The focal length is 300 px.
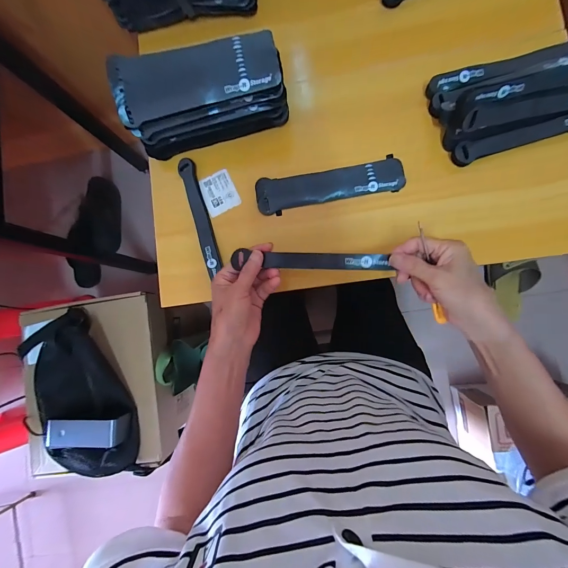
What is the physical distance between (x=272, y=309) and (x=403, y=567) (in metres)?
0.413

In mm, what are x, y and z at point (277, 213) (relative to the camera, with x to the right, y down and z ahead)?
(-9, -100, 418)

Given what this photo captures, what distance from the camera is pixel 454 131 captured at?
382 mm

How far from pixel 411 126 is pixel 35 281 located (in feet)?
4.077

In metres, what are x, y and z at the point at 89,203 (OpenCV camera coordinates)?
(-0.656, -0.272, 0.996)

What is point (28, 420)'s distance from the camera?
0.577 m

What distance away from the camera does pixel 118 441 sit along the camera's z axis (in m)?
0.524

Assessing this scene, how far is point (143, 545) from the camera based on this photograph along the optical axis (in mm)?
240

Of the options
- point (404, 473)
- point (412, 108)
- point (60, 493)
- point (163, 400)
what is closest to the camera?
point (404, 473)

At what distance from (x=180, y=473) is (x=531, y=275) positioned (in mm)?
935

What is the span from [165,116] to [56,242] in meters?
0.776

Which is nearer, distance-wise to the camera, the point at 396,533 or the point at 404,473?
the point at 396,533

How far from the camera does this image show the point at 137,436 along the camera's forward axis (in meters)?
0.554

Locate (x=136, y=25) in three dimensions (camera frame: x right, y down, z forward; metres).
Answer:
(-0.224, -0.395, 0.451)

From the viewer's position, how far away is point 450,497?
17.9 cm

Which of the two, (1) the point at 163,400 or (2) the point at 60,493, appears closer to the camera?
(1) the point at 163,400

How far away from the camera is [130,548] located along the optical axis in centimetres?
23.6

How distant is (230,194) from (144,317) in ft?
1.012

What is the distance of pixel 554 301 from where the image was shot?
0.789m

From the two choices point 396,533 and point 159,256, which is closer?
point 396,533

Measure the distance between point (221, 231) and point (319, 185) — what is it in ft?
0.509

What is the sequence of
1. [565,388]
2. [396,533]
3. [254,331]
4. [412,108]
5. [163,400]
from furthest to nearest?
[565,388] → [163,400] → [412,108] → [254,331] → [396,533]

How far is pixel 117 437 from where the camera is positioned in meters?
0.522
